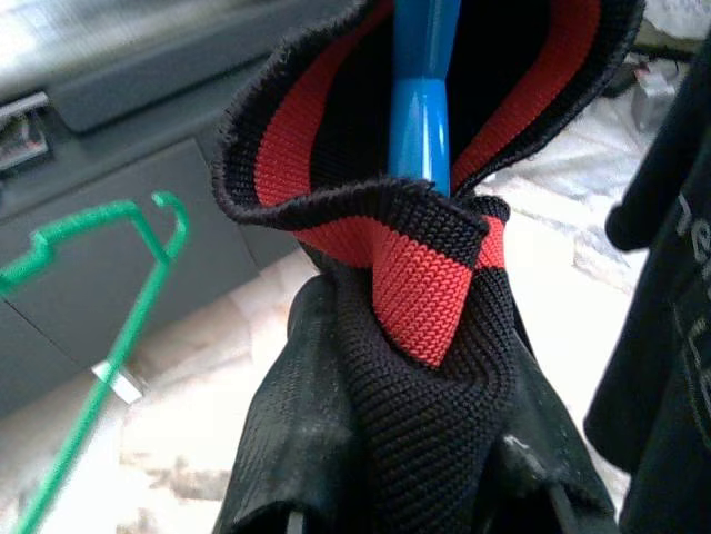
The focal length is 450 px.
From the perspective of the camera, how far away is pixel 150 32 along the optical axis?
82.8cm

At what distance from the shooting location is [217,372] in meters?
1.029

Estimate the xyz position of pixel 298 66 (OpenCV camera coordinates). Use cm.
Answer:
(-0.9, -3.1, 6.8)

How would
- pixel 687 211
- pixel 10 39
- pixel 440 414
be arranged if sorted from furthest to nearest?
1. pixel 10 39
2. pixel 687 211
3. pixel 440 414

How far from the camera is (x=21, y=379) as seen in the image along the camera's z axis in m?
0.782

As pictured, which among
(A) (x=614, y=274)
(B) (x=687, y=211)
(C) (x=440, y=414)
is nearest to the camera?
(C) (x=440, y=414)

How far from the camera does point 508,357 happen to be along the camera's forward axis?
58 mm

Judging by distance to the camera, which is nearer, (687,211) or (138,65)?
(687,211)

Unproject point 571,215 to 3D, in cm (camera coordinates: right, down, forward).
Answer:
(55.2, -13.9, 116.1)

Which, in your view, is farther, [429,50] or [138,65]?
[138,65]

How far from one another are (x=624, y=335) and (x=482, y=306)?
360 mm

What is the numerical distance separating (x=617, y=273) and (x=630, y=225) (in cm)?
71.4

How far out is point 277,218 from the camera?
0.062 metres

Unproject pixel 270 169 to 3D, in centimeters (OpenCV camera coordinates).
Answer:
(-1.4, -1.6, 7.3)

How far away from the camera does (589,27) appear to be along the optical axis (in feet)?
0.215

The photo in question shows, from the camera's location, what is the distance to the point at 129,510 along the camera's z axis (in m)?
0.840

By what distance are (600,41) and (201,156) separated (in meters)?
0.766

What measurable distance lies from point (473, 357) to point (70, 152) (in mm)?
842

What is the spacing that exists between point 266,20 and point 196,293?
534 millimetres

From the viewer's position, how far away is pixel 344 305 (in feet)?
0.217

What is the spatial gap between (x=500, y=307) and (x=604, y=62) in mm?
40

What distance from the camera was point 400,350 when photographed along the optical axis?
60 millimetres

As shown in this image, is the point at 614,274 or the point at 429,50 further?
the point at 614,274
